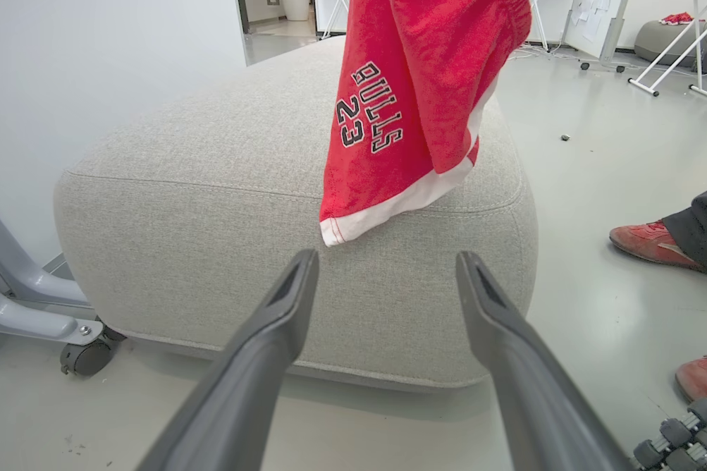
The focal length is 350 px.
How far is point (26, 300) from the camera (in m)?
0.533
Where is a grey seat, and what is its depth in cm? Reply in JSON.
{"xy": [208, 211], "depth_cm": 32.7}
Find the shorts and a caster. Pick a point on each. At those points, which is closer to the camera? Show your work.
Shorts: at (405, 106), depth ≈ 24.0 cm
Caster: at (77, 353), depth ≈ 48.4 cm
Compare the depths: 24.0 < 48.4
Answer: shorts
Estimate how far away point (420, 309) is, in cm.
33.1
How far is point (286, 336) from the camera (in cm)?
8.0
